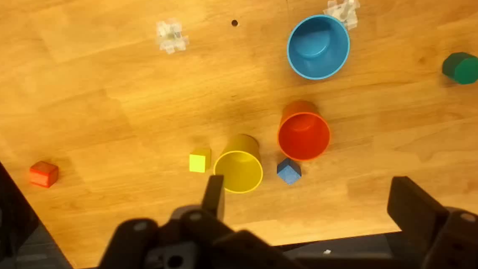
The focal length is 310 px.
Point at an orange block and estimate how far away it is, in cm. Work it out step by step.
Location: (44, 173)
Endpoints: (41, 187), (46, 162)
Span in pixels = sqrt((46 - 41)^2 + (187 - 162)^2) = 25 px
True span: about 4.8 cm
Distance from the camera = focal length * true span / span in pixels = 310 * 4.8 / 25 = 59.5 cm
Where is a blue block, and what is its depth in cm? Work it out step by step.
Location: (289, 171)
Endpoints: (280, 162), (298, 180)
Span in pixels = sqrt((298 - 280)^2 + (180 - 162)^2) = 25 px
True span: about 4.3 cm
Distance from the camera = focal length * true span / span in pixels = 310 * 4.3 / 25 = 53.3 cm
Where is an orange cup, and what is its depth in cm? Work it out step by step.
Location: (304, 136)
Endpoints: (303, 101), (303, 159)
Span in pixels = 159 - 101 = 58 px
True span: about 9.2 cm
Distance from the camera = focal length * true span / span in pixels = 310 * 9.2 / 58 = 49.2 cm
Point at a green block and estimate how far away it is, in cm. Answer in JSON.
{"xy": [463, 68], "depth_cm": 42.7}
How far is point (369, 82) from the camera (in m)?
0.483
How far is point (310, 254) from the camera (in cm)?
99.8
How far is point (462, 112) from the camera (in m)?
0.493
